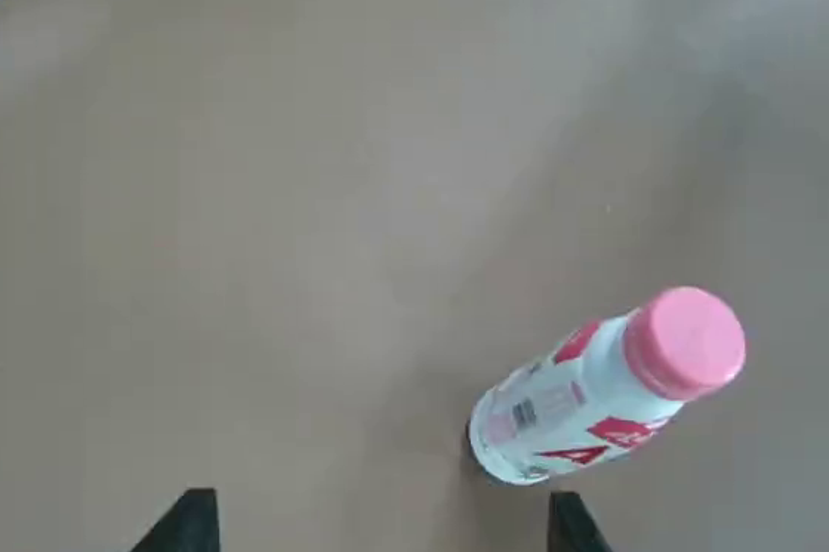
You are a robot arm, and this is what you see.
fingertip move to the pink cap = Right by 10.5 centimeters, then up by 3.3 centimeters, then forward by 5.9 centimeters.
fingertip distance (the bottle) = 12.2 centimeters.
